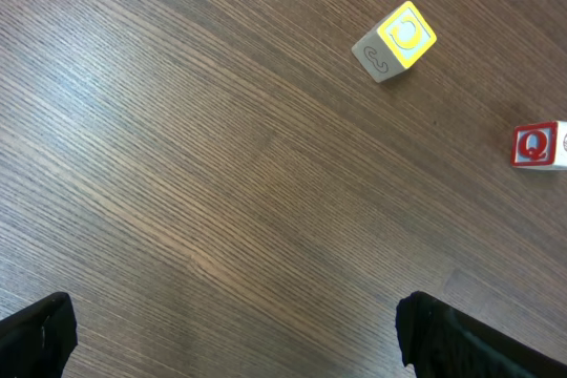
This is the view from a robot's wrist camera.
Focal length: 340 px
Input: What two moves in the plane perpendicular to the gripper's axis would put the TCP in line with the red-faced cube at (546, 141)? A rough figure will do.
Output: 21 cm to the right, 0 cm up
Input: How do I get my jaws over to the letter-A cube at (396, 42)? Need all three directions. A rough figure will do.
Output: 9 cm to the right, 6 cm up, 15 cm forward
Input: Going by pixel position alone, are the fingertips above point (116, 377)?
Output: yes
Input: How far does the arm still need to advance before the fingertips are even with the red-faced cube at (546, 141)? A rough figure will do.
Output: 15 cm
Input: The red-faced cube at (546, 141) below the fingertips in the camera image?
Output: no
